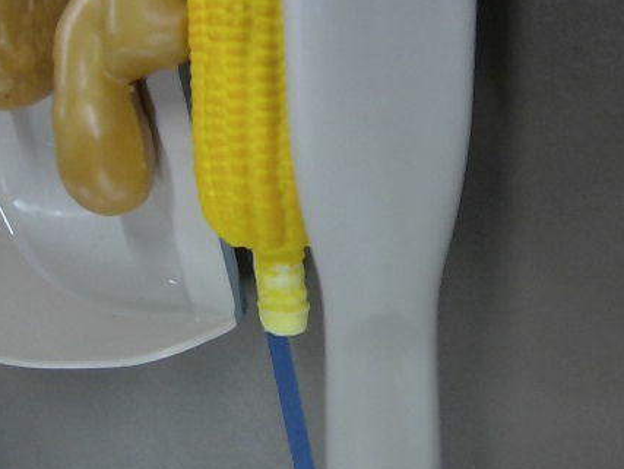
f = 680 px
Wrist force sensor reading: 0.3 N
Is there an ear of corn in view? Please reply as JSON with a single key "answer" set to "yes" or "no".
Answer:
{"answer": "yes"}
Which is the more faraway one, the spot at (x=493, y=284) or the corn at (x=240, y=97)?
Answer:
The spot at (x=493, y=284)
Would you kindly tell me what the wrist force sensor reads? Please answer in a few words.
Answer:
0.3 N
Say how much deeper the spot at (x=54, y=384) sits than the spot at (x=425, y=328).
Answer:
Approx. 22.5 cm
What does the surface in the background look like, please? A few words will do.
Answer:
A plain grey surface
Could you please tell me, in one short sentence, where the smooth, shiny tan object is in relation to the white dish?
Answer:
The smooth tan object is in the white dish.
